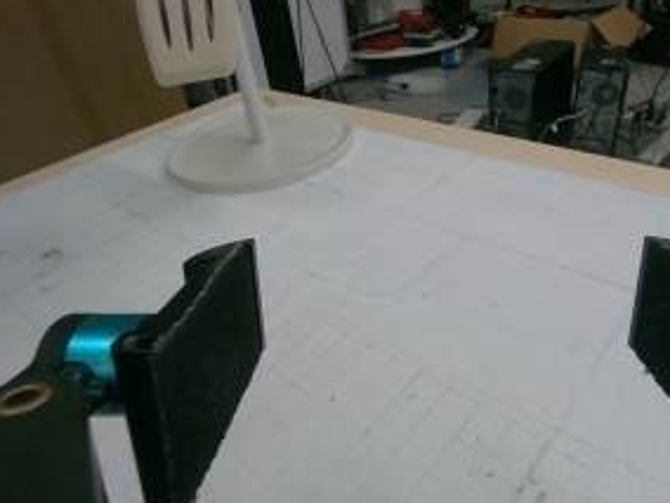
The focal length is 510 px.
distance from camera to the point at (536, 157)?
19.9in
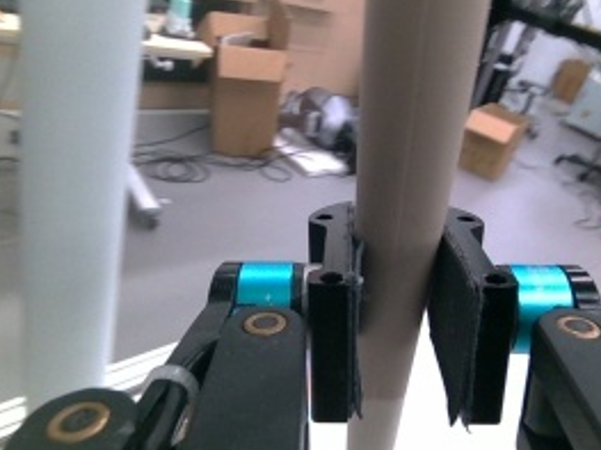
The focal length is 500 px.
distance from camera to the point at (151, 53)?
56.2in
